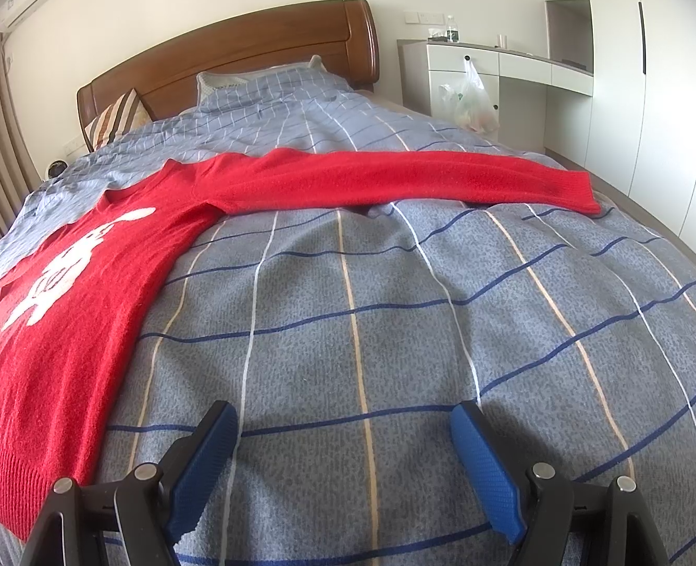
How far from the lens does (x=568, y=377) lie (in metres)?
0.095

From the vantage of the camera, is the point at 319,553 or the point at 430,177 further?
the point at 430,177

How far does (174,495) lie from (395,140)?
0.345 meters

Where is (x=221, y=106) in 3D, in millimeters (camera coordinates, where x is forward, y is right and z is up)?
(1161, -535, 779)

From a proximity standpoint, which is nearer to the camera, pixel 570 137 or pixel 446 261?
pixel 446 261

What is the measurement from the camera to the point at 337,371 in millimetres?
121

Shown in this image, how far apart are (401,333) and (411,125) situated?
0.305 meters

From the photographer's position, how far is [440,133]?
1.050 ft

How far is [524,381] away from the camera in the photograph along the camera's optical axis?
0.103m

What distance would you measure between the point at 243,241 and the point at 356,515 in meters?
0.184

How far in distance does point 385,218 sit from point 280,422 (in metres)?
0.153

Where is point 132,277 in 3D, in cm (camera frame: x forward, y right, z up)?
(18.5, -14.7, 0.8)

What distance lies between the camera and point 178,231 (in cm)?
23.6

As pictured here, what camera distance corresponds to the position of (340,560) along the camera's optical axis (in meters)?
0.066

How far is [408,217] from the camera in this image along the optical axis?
20.7 centimetres

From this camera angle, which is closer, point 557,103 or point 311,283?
point 311,283

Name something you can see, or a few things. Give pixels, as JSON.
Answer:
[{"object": "wooden headboard", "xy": [234, 50]}, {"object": "ribbed hem", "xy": [10, 478]}]

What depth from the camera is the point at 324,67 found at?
1411mm
